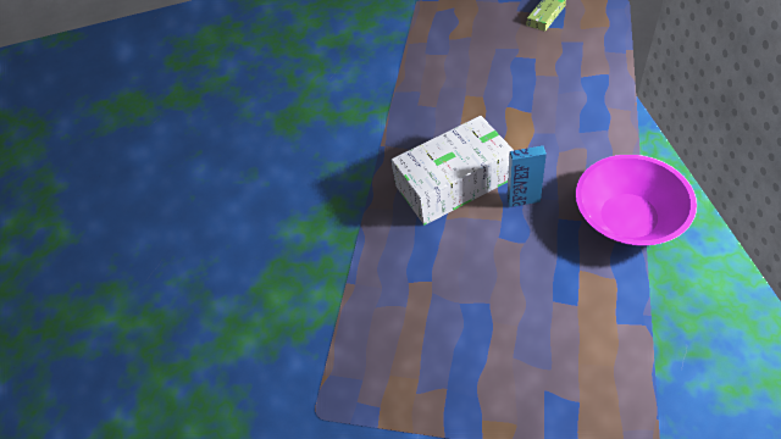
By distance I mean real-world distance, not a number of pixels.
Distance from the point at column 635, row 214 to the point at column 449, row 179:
17.6 cm
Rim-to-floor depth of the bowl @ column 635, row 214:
2.7 cm
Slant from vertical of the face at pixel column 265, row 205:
90 deg
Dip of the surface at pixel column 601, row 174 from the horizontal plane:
55 deg
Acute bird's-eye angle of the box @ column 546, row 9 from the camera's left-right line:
55 deg
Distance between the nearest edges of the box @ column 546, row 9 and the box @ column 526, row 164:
24.9 cm
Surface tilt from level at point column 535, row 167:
90 deg
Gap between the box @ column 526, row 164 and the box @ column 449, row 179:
1.7 cm
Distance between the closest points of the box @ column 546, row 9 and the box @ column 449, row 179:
19.7 cm
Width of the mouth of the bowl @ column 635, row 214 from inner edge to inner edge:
9.3 cm
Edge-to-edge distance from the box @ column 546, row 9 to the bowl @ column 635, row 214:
23.2 cm
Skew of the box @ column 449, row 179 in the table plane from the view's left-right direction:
28 deg
